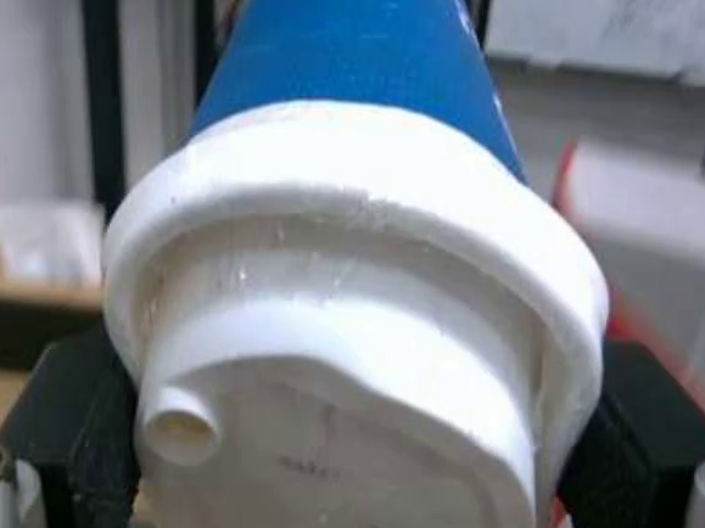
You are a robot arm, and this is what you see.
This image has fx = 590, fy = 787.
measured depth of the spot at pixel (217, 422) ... 87 mm
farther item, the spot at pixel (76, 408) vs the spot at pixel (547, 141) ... The spot at pixel (547, 141)
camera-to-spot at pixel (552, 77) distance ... 2583 mm
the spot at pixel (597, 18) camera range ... 2306 mm
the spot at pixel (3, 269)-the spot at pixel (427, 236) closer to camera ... The spot at pixel (427, 236)
